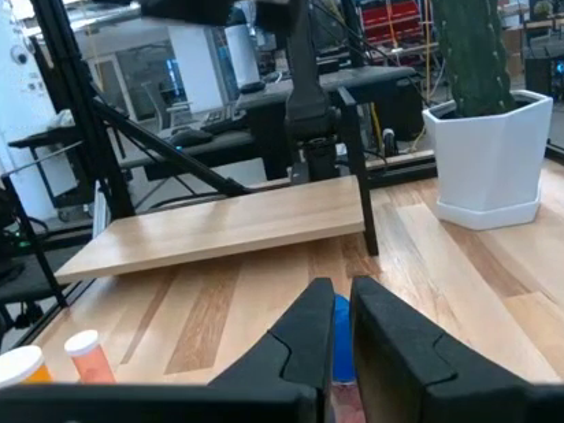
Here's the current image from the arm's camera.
- How far away does pixel column 4, row 221 sit from the point where this was shot?
- roughly 0.840 meters
- I want to know how far pixel column 301, row 162 is from the camera.
- roughly 0.754 meters
- Which object lies further away from the lens, pixel column 345, row 422 or pixel column 147, row 277?
- pixel column 147, row 277
- What's the camera depth reading for pixel column 477, row 11?
- roughly 0.463 meters
- Pixel column 449, row 54 further away than pixel column 177, row 199? (yes/no)
- no
